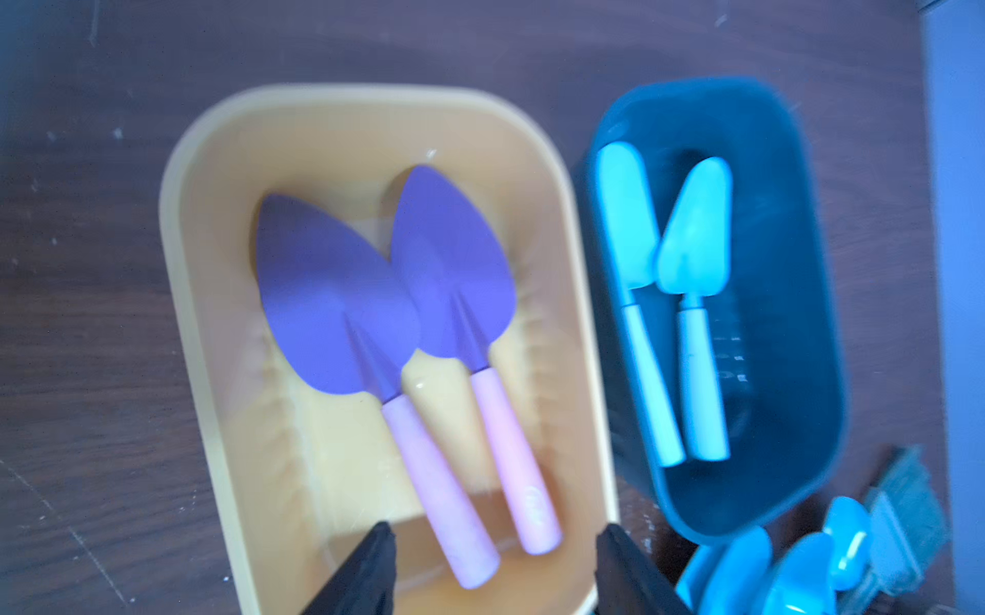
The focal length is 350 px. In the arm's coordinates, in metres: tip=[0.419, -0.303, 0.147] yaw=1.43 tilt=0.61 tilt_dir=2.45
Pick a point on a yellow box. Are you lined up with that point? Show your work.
Yellow box: at (182, 277)
Spot straight below the gripper: (428, 426)
Error right in the picture ≈ -0.094 m
Error up in the picture ≈ 0.066 m
Picture right, in the arm's axes = (cos(yaw), sin(yaw)) = (cos(1.43), sin(1.43)) = (0.140, 0.990)
Picture up, in the arm's axes = (-sin(yaw), cos(yaw)) = (-0.990, 0.140)
Move = error right × picture right + error up × picture up = -0.094 × (0.140, 0.990) + 0.066 × (-0.990, 0.140) = (-0.079, -0.084) m
Goal = tip + move = (0.419, -0.303) + (-0.079, -0.084) = (0.340, -0.387) m
Length of the move = √((-0.079)² + (-0.084)²) = 0.115 m
Lined up (within 0.02 m)? 0.115 ≥ 0.02, so no
